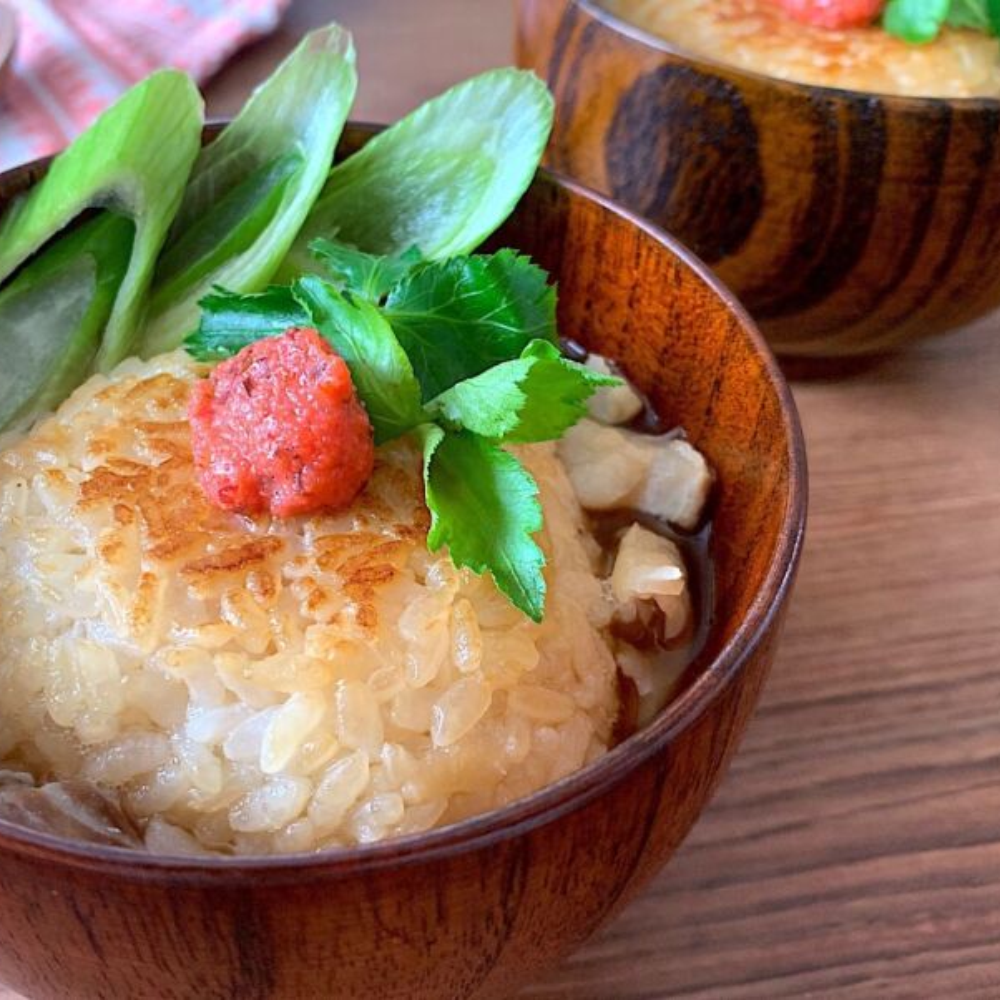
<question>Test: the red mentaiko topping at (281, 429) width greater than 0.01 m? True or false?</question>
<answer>True.</answer>
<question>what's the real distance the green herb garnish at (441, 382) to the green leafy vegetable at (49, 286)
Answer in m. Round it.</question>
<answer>Close to 0.06 m.</answer>
